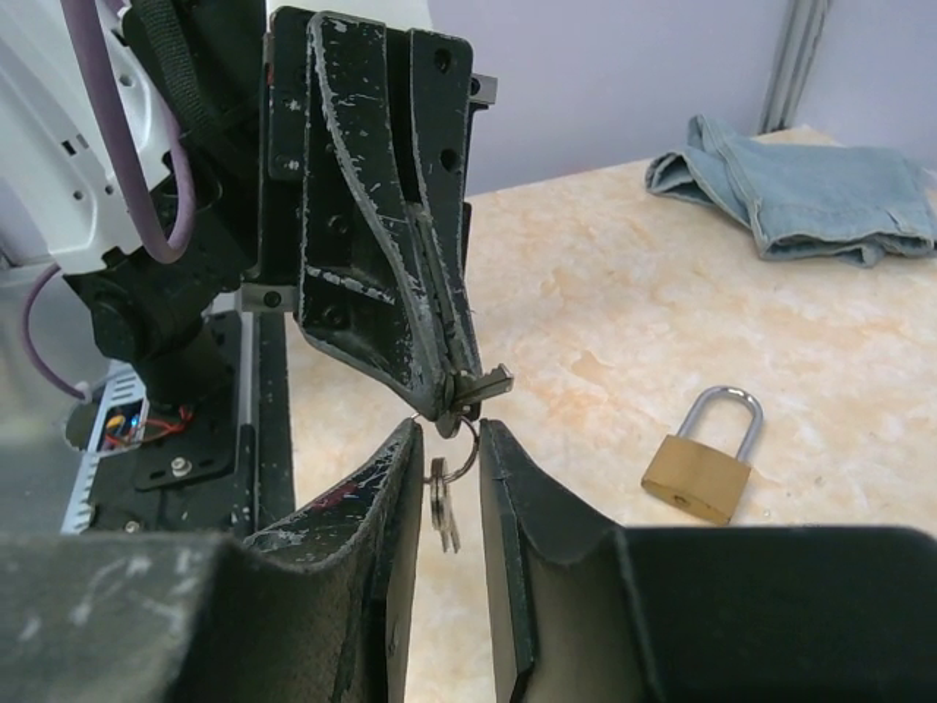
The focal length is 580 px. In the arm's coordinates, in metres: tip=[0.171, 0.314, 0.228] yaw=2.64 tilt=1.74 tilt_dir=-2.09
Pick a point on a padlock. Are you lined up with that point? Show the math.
Padlock: at (691, 475)
Going straight down, the gripper lands at: (454, 434)
Offset right in the image ≈ 0.134 m
Offset up in the image ≈ 0.125 m, after correcting for the viewing angle (in raw pixels, the point is below the landing spot)
Image right, in the arm's axes = (cos(yaw), sin(yaw)) = (cos(2.64), sin(2.64)) = (-0.877, 0.481)
Image up, in the arm's axes = (-sin(yaw), cos(yaw)) = (-0.481, -0.877)
Move = offset right · image right + offset up · image up = 0.134 · (-0.877, 0.481) + 0.125 · (-0.481, -0.877) = (-0.178, -0.045) m
Target = tip + move = (0.171, 0.314) + (-0.178, -0.045) = (-0.007, 0.269) m
Length of the move = √((-0.178)² + (-0.045)²) = 0.184 m
Lined up (within 0.02 m)? 0.184 ≥ 0.02, so no
